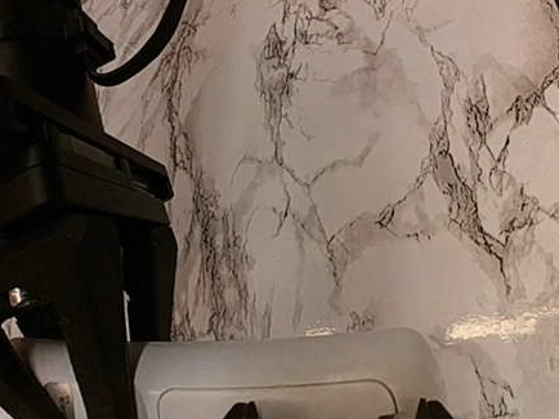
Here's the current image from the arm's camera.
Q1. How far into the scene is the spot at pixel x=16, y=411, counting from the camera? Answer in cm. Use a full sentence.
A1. The spot at pixel x=16, y=411 appears at a camera distance of 9.8 centimeters.

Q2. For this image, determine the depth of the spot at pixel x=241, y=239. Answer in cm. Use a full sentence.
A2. The estimated depth of the spot at pixel x=241, y=239 from the camera is 29.5 centimeters.

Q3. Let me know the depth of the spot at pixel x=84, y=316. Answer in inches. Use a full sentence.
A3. Along the camera's viewing axis, the spot at pixel x=84, y=316 is 3.6 inches out.

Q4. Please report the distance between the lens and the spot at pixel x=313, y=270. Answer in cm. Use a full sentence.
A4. In this image, the depth of the spot at pixel x=313, y=270 is roughly 25.6 centimeters.

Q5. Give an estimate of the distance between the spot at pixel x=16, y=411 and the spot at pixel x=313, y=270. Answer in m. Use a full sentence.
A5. As the crow flies, the spot at pixel x=16, y=411 to the spot at pixel x=313, y=270 is 0.186 meters.

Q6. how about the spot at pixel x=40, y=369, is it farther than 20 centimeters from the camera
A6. No

